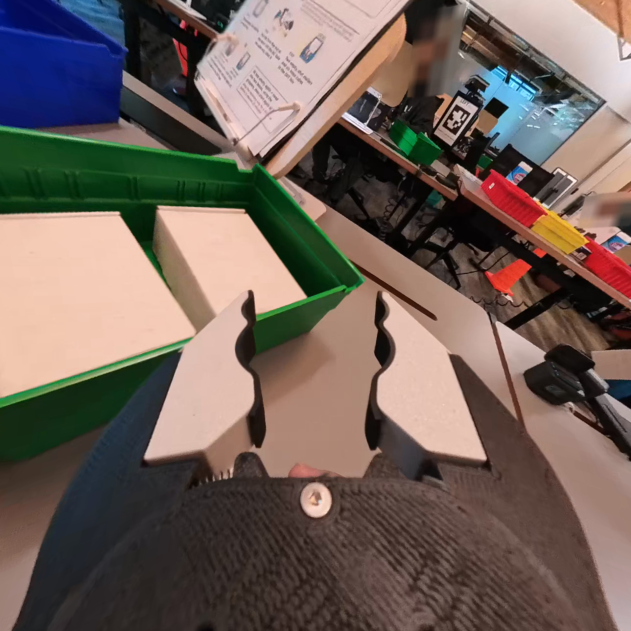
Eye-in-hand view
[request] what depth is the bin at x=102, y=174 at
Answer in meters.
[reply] ~0.24 meters
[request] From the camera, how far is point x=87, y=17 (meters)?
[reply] ~2.65 meters
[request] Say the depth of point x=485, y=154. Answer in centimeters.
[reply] ~326 centimeters
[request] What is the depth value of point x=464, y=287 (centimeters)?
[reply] ~256 centimeters
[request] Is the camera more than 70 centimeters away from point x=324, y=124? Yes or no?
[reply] no
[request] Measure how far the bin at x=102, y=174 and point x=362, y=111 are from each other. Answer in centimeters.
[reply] ~163 centimeters
